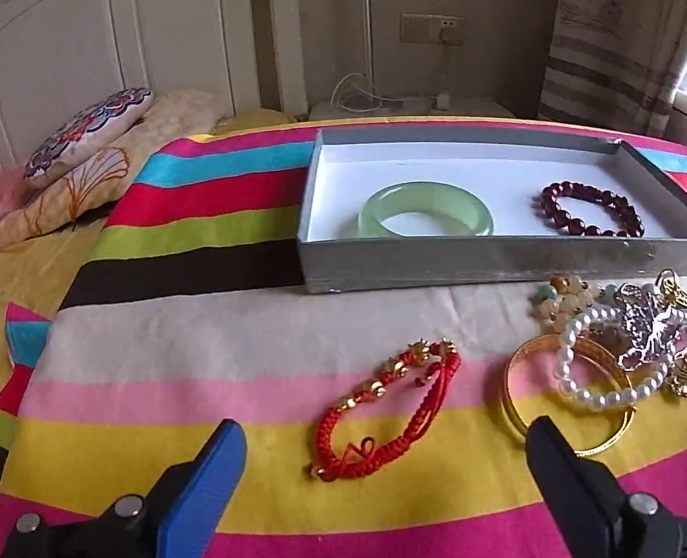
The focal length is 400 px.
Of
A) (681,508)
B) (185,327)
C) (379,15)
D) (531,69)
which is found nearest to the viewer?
(681,508)

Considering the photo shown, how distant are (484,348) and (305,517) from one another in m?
0.107

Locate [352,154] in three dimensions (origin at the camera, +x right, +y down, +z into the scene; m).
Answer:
(0.006, -0.105, 0.325)

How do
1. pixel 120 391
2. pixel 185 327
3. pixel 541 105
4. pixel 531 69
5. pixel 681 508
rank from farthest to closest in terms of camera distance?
pixel 531 69 > pixel 541 105 > pixel 185 327 > pixel 120 391 > pixel 681 508

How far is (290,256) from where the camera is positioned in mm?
238

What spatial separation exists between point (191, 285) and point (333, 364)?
10.6cm

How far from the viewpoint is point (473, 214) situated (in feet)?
0.751

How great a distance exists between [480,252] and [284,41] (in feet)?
3.136

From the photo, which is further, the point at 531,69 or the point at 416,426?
the point at 531,69

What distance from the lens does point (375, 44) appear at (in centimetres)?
94.8

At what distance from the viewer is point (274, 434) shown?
0.149m

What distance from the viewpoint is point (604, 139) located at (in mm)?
303

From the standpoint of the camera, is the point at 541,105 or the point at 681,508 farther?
the point at 541,105

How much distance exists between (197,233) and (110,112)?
2.331 feet

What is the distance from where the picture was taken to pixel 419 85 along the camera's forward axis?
3.338 ft

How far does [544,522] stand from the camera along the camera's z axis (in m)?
0.108

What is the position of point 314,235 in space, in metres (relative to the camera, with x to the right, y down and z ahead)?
(-0.018, -0.027, 0.245)

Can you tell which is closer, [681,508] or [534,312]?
[681,508]

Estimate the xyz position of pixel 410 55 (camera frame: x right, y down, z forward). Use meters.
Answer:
(0.167, -0.619, 0.968)

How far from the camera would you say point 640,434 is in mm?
125

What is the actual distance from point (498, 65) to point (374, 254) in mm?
1076

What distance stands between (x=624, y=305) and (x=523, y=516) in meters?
0.118

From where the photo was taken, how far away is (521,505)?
11.5cm
